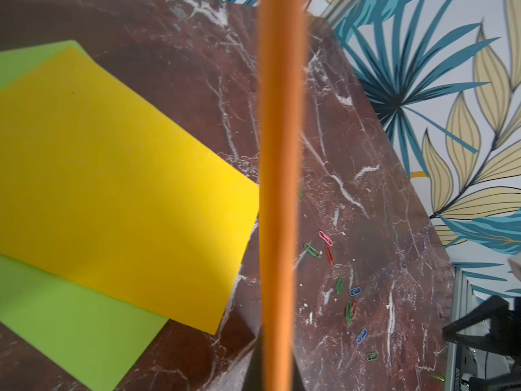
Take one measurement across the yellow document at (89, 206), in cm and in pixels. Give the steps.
Real size ~ 15.4 cm
Edge pixels: (62, 276), (134, 92)
Apparent size = sqrt((134 - 62)**2 + (276 - 92)**2) = 198 px
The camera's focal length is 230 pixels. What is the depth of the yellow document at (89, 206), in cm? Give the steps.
Depth = focal length * real size / apparent size = 230 * 15.4 / 198 = 17.9 cm
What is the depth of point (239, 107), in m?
0.292
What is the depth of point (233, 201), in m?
0.246
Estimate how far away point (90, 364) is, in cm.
14.5
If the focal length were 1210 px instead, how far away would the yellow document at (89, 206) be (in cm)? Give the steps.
Depth = focal length * real size / apparent size = 1210 * 15.4 / 198 = 94.1 cm
